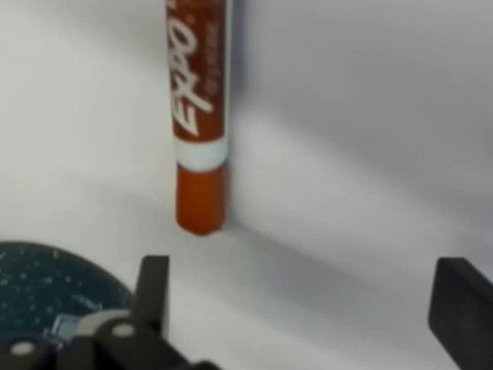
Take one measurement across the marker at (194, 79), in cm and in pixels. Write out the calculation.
Actual size ≈ 1.6 cm
Edges: (169, 79), (228, 79)
Size in the image = 228 - 169 = 59 px
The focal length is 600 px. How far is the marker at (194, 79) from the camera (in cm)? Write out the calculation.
Depth = focal length * actual size / size in the image = 600 * 1.6 / 59 = 16.3 cm
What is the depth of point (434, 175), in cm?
18.5
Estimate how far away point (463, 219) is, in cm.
19.3
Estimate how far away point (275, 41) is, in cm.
16.8
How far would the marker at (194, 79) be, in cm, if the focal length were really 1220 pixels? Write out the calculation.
Depth = focal length * actual size / size in the image = 1220 * 1.6 / 59 = 33.1 cm
